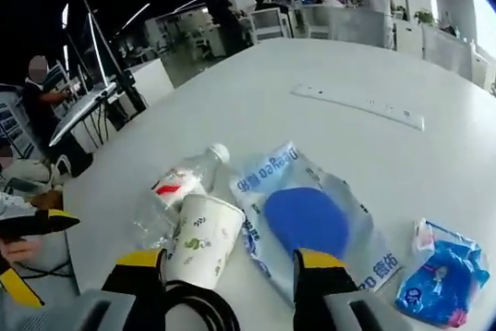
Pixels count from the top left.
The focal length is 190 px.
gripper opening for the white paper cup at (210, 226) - 5.4cm.
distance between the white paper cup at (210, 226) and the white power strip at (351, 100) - 36.3cm.
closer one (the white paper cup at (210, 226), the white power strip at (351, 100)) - The white paper cup.
